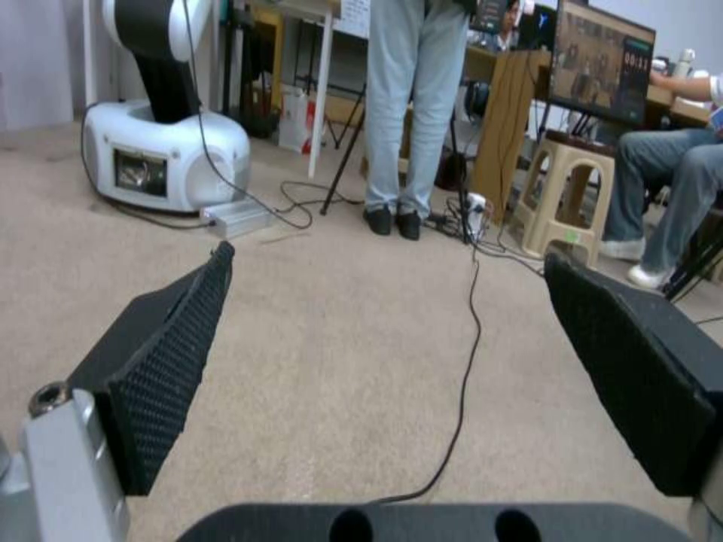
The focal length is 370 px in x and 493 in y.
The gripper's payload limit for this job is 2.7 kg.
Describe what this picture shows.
Two black gripper jaws frame a beige floor with a cable running across it, while a white machine, a standing person, a seated person, a stool and desks with screens are in the background.
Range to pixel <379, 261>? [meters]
1.36 metres
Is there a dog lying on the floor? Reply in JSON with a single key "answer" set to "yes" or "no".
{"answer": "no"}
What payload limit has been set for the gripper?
The payload limit is 2.7 kg.
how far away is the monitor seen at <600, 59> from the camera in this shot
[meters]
1.69 metres
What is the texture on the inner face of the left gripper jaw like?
It has a fine, bumpy grid-like texture.
